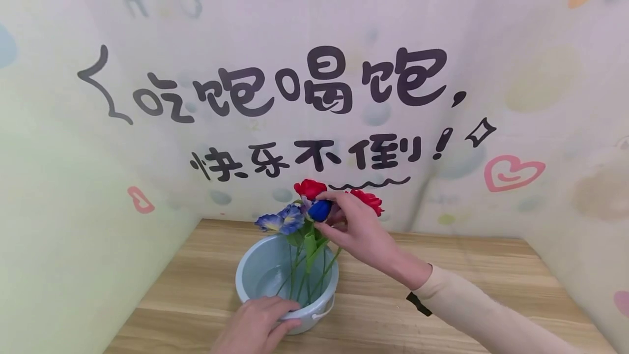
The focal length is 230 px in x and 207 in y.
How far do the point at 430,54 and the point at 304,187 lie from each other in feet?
1.21

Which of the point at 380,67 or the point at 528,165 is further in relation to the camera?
the point at 528,165

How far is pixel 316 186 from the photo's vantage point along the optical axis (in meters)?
0.55

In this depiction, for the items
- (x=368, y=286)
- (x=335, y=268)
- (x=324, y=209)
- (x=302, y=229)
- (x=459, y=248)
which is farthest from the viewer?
(x=459, y=248)

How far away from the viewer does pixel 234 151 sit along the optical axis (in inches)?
21.80

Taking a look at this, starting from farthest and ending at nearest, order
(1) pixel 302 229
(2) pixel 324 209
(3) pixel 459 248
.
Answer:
1. (3) pixel 459 248
2. (1) pixel 302 229
3. (2) pixel 324 209

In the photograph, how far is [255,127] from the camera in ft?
1.68

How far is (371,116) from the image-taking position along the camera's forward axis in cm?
47.7

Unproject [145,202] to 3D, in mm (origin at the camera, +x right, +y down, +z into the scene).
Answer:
(-394, 66, 544)

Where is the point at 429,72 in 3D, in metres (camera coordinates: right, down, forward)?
(0.200, -0.201, 0.412)

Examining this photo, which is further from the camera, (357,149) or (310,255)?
(357,149)

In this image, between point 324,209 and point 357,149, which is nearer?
point 324,209

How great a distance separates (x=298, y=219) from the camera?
493mm

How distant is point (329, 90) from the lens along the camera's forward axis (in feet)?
1.49

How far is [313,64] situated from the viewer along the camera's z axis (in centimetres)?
42.9

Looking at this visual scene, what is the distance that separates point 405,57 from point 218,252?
0.67 m

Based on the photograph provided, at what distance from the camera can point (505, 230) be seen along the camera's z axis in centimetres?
67.5

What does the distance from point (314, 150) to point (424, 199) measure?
341 millimetres

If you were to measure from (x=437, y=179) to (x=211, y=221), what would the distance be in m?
0.71

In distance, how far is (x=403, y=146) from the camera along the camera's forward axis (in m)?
0.51

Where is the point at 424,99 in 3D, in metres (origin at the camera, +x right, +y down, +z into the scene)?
(0.205, -0.160, 0.440)

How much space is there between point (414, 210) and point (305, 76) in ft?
1.59

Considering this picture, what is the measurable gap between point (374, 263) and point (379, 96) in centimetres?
32.8
